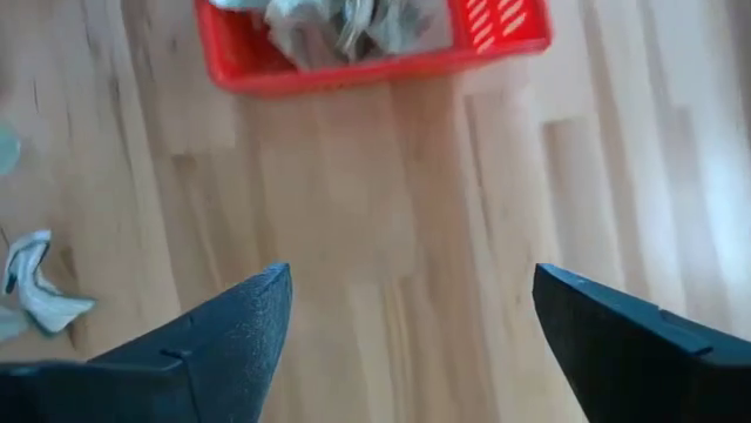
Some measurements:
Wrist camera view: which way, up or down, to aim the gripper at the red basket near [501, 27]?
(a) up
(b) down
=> a
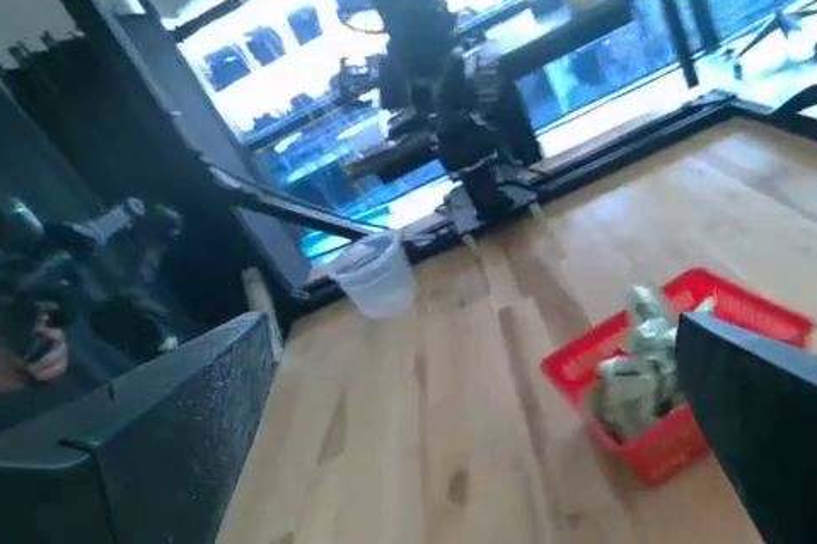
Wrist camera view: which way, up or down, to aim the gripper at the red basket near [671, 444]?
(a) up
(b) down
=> b
